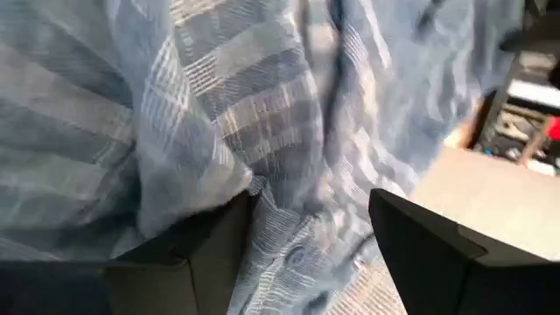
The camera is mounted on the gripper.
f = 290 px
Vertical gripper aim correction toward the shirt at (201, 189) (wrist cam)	up
